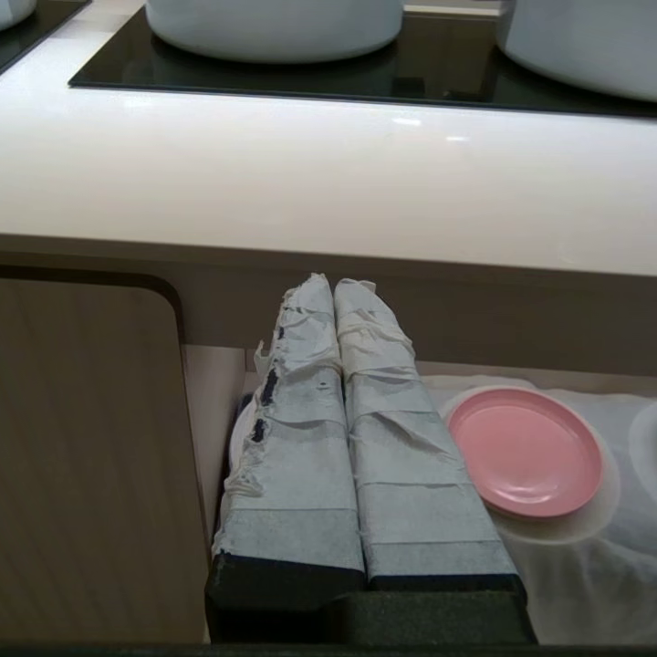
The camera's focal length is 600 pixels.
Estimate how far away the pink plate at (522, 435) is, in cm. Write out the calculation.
Real size ≈ 19.5 cm
Edges: (502, 388), (558, 516)
Size in pixels = √((558 - 502)² + (516 - 388)²) = 140 px
Depth = focal length × real size / size in pixels = 600 × 19.5 / 140 = 83.6 cm
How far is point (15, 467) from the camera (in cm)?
61.1
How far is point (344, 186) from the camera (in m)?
0.490
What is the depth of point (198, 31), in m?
0.675
